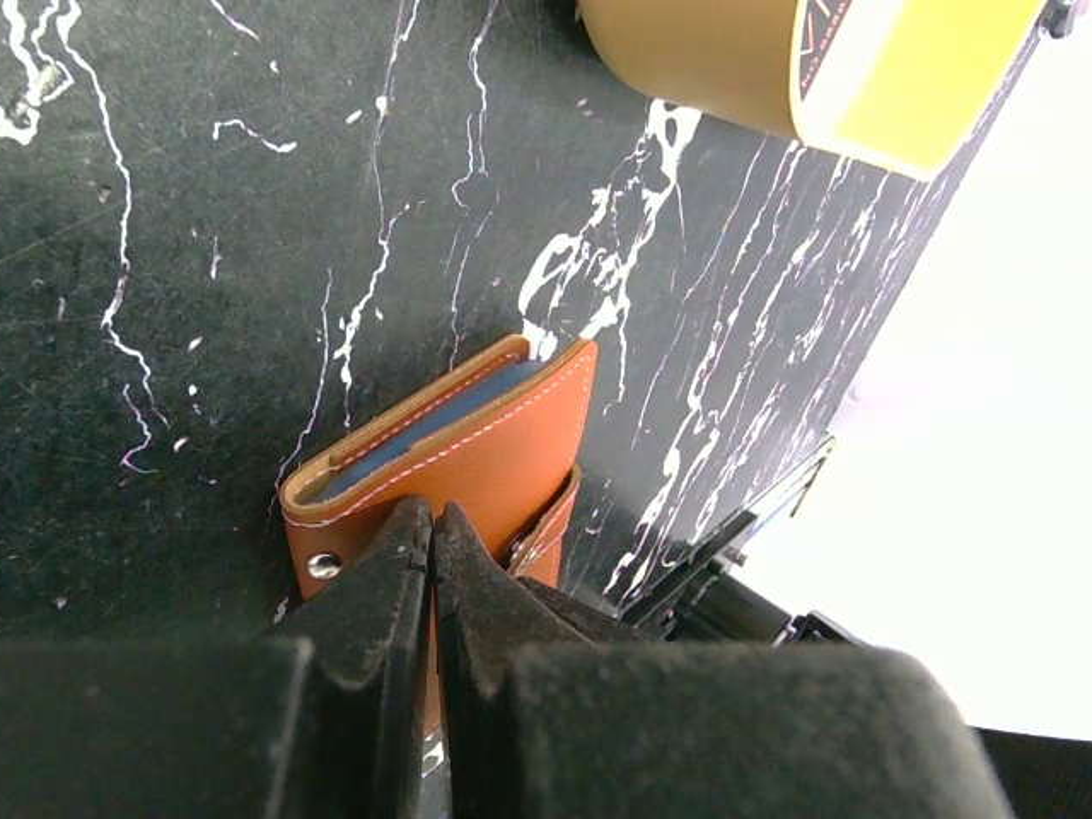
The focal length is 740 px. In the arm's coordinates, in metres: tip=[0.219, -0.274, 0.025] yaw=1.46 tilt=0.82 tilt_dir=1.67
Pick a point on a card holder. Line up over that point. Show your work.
Card holder: at (470, 444)
Going straight down, the gripper lands at: (380, 470)
Error right in the image ≈ 0.011 m
Error up in the image ≈ 0.010 m
Image right, in the arm's axes = (cos(yaw), sin(yaw)) = (cos(1.46), sin(1.46)) = (0.111, 0.994)
Image up, in the arm's axes = (-sin(yaw), cos(yaw)) = (-0.994, 0.111)
Move = error right * image right + error up * image up = 0.011 * (0.111, 0.994) + 0.010 * (-0.994, 0.111) = (-0.009, 0.012) m
Target = tip + move = (0.219, -0.274) + (-0.009, 0.012) = (0.210, -0.262) m
Distance to move = sqrt((-0.009)^2 + 0.012^2) = 0.015 m
Lined up before moving (within 0.02 m)? 0.015 < 0.02, so yes
